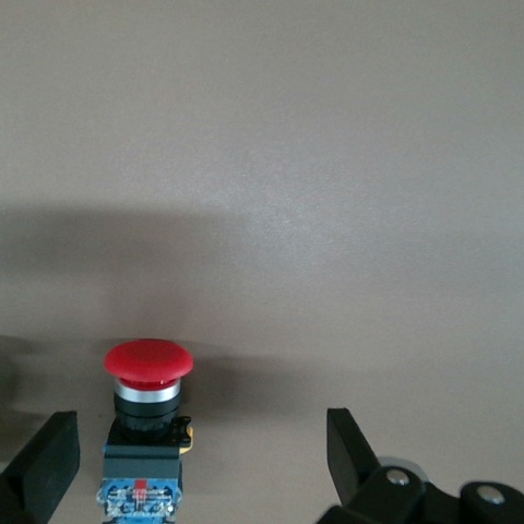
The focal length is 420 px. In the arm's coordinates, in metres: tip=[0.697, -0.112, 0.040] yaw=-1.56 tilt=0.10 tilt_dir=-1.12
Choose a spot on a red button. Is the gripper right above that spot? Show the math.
Red button: at (152, 365)
Where the gripper would land: (199, 375)
Error right in the image ≈ -0.021 m
Error up in the image ≈ 0.014 m
Image right, in the arm's axes = (cos(yaw), sin(yaw)) = (cos(-1.56), sin(-1.56)) = (0.011, -1.000)
Image up, in the arm's axes = (-sin(yaw), cos(yaw)) = (1.000, 0.011)
Move = error right * image right + error up * image up = -0.021 * (0.011, -1.000) + 0.014 * (1.000, 0.011) = (0.014, 0.021) m
Goal = tip + move = (0.697, -0.112) + (0.014, 0.021) = (0.711, -0.091) m
Length of the move = sqrt(0.014^2 + 0.021^2) = 0.025 m
Lined up (within 0.02 m)? 0.025 >= 0.02, so no
